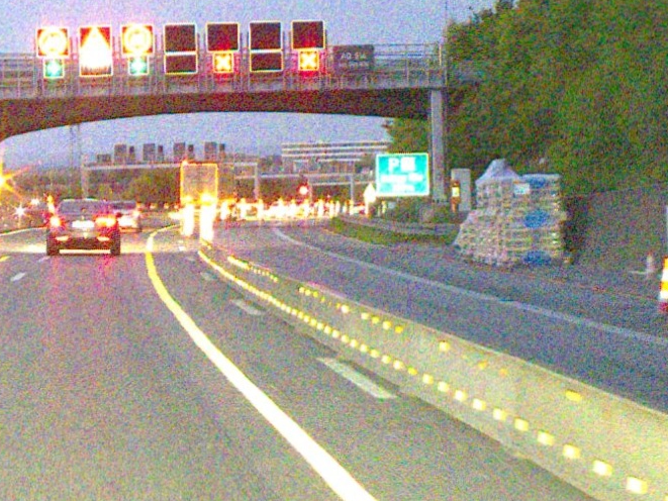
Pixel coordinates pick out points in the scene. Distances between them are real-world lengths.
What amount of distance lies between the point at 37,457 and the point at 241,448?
4.13ft

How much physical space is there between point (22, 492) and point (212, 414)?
6408 mm

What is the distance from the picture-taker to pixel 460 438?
21564 mm

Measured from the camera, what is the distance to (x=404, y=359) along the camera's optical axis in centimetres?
2756

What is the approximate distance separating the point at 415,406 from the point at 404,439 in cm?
339

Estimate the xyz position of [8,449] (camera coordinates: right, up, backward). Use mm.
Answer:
(-1902, -1160, -20220)

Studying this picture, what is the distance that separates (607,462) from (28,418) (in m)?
6.80

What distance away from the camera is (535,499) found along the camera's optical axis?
56.9ft

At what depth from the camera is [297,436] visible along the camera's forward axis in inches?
856

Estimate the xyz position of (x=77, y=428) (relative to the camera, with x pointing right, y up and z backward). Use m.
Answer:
(-1.65, -1.14, -22.19)

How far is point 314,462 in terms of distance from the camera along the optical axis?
19.6m

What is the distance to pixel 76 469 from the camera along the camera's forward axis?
1911 cm

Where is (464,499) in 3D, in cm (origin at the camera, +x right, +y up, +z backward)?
(65, -123, -1736)

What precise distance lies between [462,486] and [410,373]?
33.6 ft

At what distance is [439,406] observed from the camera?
81.0 ft

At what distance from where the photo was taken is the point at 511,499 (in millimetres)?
17365

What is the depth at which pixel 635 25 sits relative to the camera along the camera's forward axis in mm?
74885
